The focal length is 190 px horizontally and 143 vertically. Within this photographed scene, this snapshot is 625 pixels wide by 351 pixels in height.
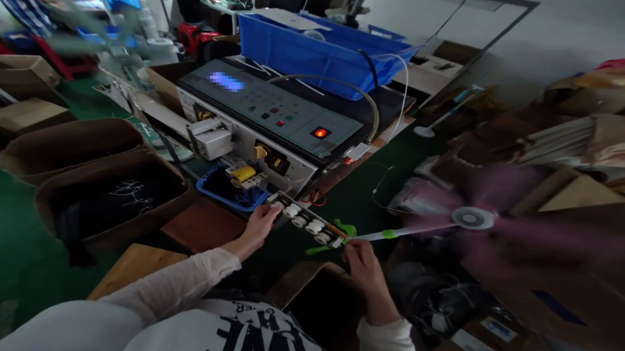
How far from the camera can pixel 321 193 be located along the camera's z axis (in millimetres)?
666

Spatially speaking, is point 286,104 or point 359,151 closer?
point 286,104

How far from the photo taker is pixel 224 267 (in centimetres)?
28.8

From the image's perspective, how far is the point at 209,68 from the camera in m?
0.41

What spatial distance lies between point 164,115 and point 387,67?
1.797ft

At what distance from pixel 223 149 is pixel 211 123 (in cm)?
7.8

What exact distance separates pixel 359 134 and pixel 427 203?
1.63 metres

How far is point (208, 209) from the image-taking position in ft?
2.57

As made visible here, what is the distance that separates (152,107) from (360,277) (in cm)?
72.5

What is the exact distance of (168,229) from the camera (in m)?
0.64

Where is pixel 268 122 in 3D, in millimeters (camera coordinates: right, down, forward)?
(-89, -140, 368)

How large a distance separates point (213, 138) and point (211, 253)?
0.29 metres

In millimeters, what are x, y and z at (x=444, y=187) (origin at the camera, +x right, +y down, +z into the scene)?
(1121, 147, 1941)

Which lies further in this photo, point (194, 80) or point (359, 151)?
point (359, 151)

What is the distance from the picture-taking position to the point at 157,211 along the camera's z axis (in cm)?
82.5

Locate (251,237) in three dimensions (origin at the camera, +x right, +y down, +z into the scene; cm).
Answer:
(-11.8, 16.0, 34.3)

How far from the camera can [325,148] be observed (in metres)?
0.35

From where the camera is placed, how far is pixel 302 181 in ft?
1.29

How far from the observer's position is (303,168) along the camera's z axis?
1.175ft

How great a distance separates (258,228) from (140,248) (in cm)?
68.8
